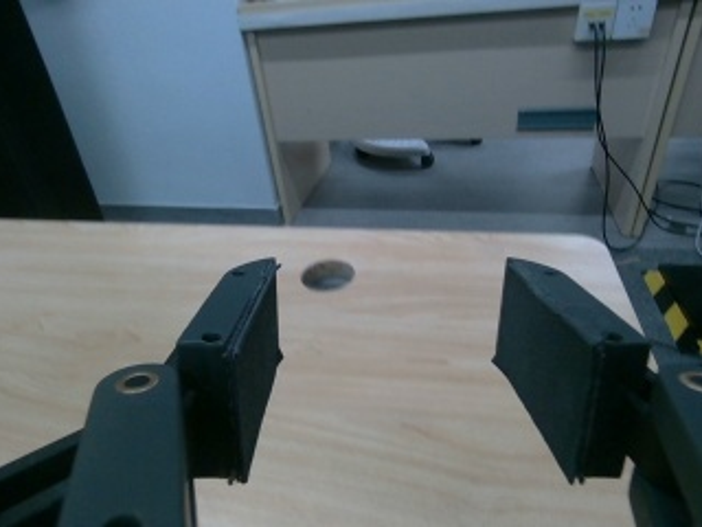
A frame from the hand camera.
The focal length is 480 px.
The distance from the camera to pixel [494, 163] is 1.97 metres.
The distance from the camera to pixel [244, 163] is 1.62 metres.
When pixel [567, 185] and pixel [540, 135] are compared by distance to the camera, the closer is pixel [540, 135].
